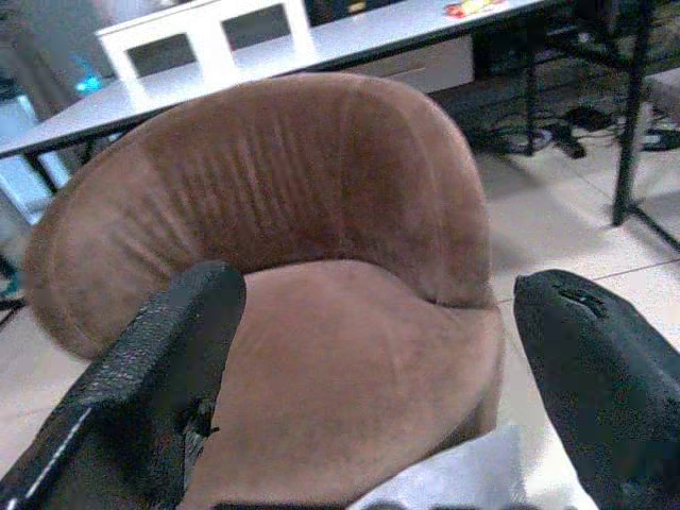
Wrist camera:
(1) Depth of point (256, 272) from the viewer, in millimetres? No need to be exact.
Solution: about 916 mm
(2) How far from the camera would you say point (41, 231) is, in millimetres? No need to be exact.
Solution: about 760 mm
(3) Okay, how far behind point (567, 317) does point (98, 126) sit, in millimetres? No need to be exact.
Solution: about 873 mm
(4) What's the camera depth reading for point (392, 310), in millimetres? No need to be exact.
Solution: about 712 mm
(5) From where this photo was taken, how far away is point (363, 307), in millimetres? No need to be exact.
Solution: about 732 mm
(6) Depth to point (374, 155), please. Use millimetres. No need to be exact.
Solution: about 730 mm
